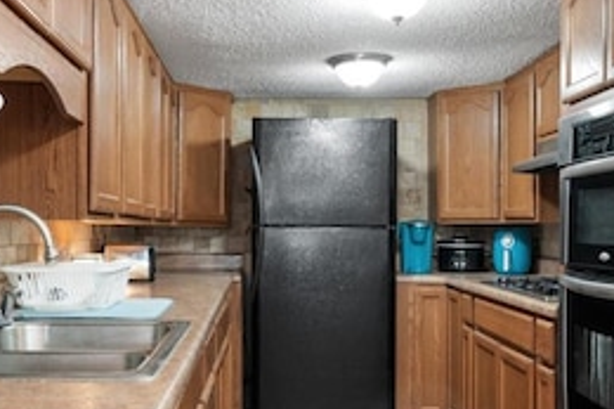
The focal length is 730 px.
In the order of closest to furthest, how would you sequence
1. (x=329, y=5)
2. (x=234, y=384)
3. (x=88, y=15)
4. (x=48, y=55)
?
(x=48, y=55), (x=88, y=15), (x=329, y=5), (x=234, y=384)

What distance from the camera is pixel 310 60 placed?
381cm

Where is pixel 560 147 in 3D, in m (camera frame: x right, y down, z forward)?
(0.82, -0.18, 2.54)

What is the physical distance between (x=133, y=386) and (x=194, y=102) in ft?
10.8

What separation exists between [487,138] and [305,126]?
3.76 feet

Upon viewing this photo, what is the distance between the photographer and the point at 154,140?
11.3 feet

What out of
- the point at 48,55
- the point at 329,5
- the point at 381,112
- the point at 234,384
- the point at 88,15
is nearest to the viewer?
the point at 48,55

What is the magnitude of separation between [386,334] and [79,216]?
222 cm

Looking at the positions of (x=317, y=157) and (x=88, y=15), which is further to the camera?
(x=317, y=157)

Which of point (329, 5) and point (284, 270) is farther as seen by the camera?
point (284, 270)

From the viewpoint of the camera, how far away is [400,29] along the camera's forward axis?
3264mm

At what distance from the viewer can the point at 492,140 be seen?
4427 millimetres

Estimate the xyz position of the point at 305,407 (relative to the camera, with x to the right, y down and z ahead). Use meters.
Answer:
(-0.02, 1.11, 3.94)

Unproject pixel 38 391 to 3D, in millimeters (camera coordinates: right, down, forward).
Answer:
(-458, 318, 1190)

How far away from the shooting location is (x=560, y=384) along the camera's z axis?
2.55 meters

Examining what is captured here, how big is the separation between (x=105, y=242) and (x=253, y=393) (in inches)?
47.1

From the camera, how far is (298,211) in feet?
13.0

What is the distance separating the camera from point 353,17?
10.1 feet

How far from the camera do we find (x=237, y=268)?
180 inches

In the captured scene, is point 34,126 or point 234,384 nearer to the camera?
point 34,126

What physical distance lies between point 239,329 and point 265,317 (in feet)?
0.65

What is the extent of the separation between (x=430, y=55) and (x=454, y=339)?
1547 millimetres

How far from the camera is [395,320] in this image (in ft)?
13.2
